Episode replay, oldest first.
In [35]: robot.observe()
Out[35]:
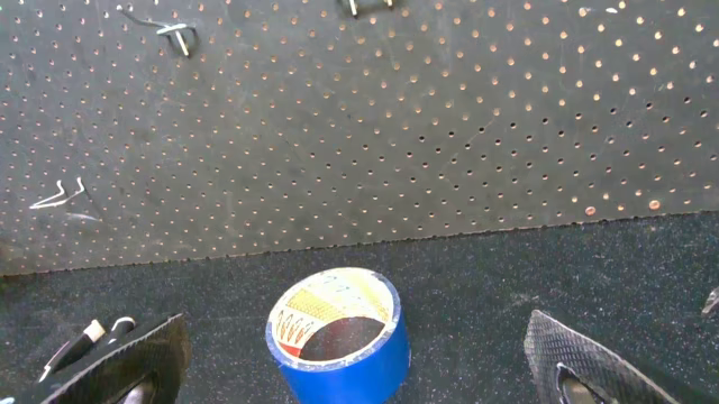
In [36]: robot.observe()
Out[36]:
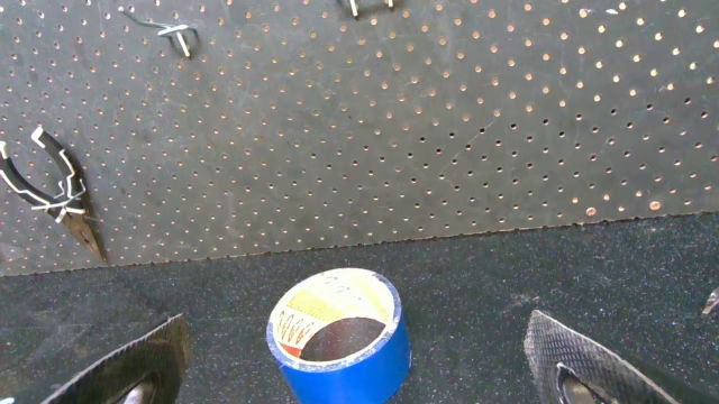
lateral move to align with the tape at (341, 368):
1 cm to the left
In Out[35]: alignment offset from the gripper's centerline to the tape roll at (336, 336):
2 cm to the left and 15 cm down
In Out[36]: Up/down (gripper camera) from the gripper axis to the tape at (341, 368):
down
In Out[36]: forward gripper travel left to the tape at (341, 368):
7 cm
